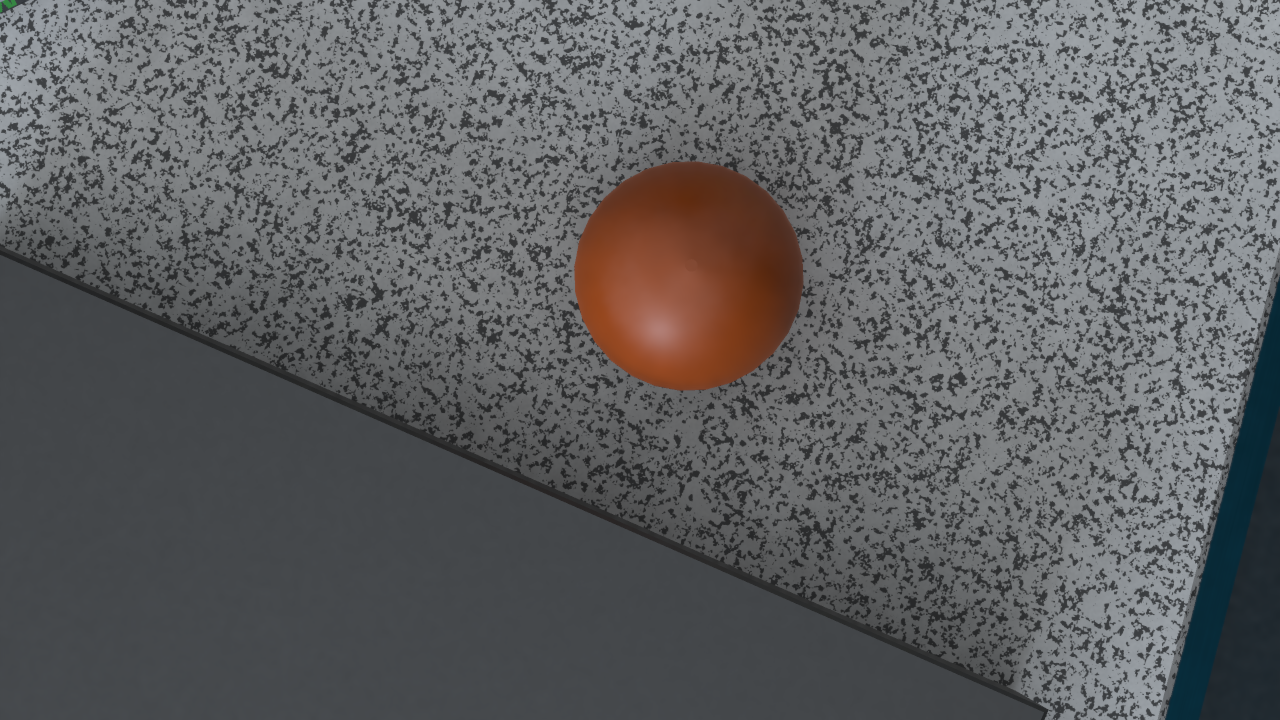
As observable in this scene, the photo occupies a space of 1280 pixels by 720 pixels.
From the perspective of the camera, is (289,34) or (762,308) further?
(289,34)

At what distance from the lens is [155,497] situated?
417mm

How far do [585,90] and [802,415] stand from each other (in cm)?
8.2

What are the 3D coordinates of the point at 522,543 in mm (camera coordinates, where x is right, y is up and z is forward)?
(-22, -35, 416)

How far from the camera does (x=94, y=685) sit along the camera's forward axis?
0.415 meters

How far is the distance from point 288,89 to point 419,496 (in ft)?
0.324

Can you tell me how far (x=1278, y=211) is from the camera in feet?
1.501

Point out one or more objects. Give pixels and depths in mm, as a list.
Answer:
- ball [688,275]: 411 mm

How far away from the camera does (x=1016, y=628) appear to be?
17.83 inches

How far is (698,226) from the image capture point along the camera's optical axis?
41.3 cm

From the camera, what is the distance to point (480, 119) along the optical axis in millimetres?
459

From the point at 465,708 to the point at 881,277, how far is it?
0.126 metres

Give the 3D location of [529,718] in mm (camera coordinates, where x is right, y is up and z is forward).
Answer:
(-21, -68, 414)

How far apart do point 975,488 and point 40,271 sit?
0.194 metres

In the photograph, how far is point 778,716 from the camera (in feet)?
1.360

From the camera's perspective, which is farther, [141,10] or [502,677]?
[141,10]

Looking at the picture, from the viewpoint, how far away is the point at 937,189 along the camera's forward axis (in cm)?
45.8
